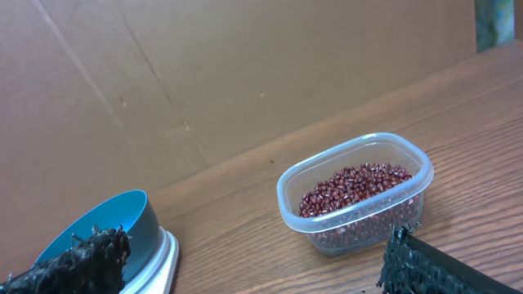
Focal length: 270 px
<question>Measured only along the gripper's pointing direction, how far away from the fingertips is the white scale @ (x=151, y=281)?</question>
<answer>Around 16.7 centimeters.</answer>
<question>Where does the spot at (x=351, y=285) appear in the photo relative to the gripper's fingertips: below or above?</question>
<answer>Below.</answer>
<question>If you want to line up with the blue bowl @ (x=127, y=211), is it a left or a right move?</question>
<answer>Left.</answer>
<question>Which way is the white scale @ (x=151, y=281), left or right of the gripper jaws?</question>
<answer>Left.</answer>
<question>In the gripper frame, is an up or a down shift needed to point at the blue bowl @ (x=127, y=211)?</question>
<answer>Down.</answer>
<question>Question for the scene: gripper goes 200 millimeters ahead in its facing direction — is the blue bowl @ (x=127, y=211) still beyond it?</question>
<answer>Yes.</answer>
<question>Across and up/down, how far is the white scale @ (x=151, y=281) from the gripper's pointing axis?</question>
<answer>Left: 14.2 centimeters, then down: 23.4 centimeters.</answer>
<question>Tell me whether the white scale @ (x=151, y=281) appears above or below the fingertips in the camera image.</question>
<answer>Below.</answer>
